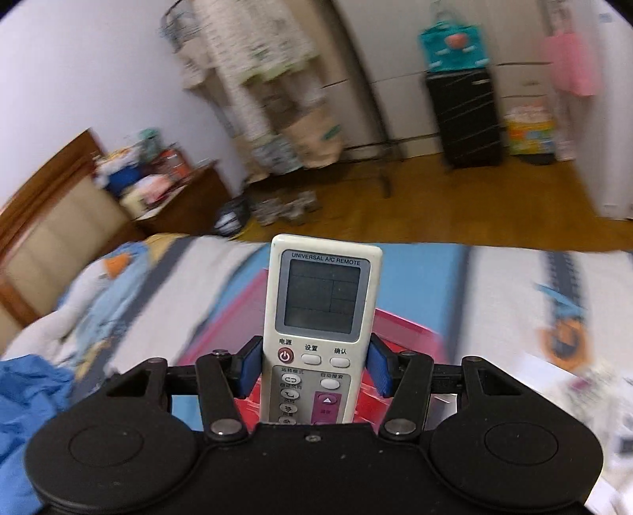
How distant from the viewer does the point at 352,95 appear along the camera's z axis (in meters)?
1.442

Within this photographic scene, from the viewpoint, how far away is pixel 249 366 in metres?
0.107

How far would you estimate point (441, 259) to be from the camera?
1.473 ft

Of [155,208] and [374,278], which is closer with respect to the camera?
[374,278]

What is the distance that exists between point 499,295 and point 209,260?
695mm

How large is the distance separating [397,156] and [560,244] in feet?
3.434

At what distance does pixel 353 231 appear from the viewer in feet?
4.293

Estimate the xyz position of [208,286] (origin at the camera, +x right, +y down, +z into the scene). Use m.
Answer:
(-0.255, 0.024, 0.692)

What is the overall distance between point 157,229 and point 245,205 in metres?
0.398

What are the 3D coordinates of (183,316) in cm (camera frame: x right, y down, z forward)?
(-30.7, 9.4, 65.2)

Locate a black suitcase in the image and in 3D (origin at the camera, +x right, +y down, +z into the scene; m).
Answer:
[463, 119], at (0.717, -0.747, 1.113)

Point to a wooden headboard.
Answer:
(46, 221)

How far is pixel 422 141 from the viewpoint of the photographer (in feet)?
4.736

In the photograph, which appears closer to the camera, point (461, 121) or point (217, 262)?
point (217, 262)

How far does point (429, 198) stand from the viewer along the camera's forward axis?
1255 millimetres

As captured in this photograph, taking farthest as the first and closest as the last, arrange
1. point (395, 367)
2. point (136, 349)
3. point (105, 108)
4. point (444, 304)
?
point (105, 108)
point (136, 349)
point (444, 304)
point (395, 367)

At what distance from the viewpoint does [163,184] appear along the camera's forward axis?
108.6 cm

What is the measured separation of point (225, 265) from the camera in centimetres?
73.1

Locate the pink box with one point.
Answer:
(403, 329)

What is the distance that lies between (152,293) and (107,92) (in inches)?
46.79

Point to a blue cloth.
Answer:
(24, 399)
